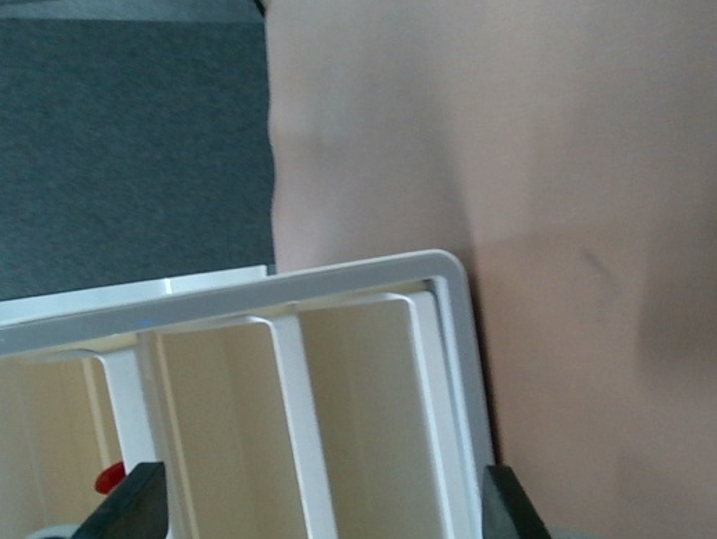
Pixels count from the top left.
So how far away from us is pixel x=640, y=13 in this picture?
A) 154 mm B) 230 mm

A) 154 mm

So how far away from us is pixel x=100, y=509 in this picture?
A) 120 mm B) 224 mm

A) 120 mm

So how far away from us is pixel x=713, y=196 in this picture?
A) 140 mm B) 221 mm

A) 140 mm

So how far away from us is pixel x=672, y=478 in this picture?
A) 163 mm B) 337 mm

A) 163 mm

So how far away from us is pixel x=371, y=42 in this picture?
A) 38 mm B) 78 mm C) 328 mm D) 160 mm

C) 328 mm

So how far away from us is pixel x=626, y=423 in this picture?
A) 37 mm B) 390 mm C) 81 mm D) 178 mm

D) 178 mm

